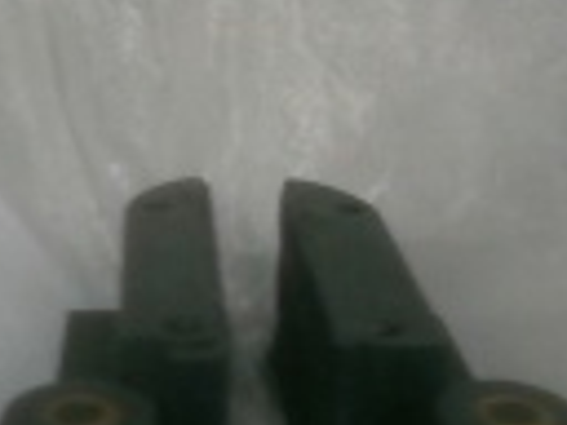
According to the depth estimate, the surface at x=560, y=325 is 102mm from the camera.
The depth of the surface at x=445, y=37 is 113mm.
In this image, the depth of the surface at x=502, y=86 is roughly 111mm.
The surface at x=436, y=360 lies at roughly 74mm from the camera.
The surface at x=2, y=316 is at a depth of 94mm.
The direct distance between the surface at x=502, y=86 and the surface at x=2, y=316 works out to 60mm.
